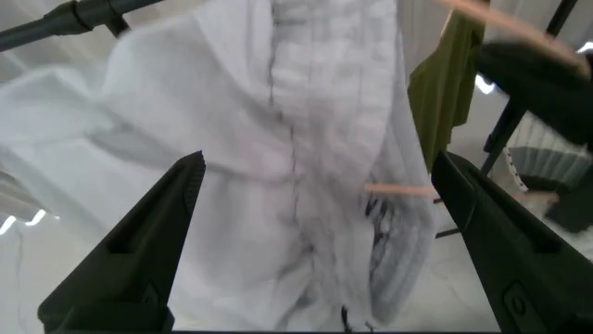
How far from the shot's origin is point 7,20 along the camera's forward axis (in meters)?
0.881

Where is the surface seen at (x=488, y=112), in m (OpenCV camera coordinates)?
(0.980, -0.280, 1.497)

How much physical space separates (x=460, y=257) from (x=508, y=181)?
437 millimetres

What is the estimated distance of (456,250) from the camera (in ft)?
3.853

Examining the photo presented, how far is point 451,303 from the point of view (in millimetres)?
1083

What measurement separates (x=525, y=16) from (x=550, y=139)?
70.9cm

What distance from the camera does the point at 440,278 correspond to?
3.723ft

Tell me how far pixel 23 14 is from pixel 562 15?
1.346m

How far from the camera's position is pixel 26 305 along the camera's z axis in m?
1.430

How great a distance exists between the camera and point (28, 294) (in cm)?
145.8

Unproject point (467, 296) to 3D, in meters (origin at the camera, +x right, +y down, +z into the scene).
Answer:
(0.632, 0.472, 1.084)

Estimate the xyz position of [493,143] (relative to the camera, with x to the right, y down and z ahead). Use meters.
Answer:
(0.557, -0.069, 0.831)

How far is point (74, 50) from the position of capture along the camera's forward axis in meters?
1.016

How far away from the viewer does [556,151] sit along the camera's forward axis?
3.224ft

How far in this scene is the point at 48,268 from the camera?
151.1 cm
